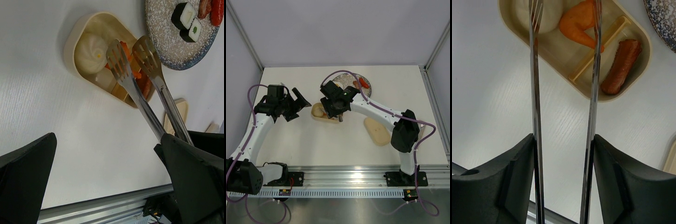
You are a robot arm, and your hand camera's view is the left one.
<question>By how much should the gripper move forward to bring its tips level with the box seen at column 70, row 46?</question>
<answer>About 14.8 centimeters</answer>
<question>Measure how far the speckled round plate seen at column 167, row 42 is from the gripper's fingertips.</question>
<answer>About 31.5 centimeters</answer>
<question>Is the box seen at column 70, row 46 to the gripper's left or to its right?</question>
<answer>Left</answer>
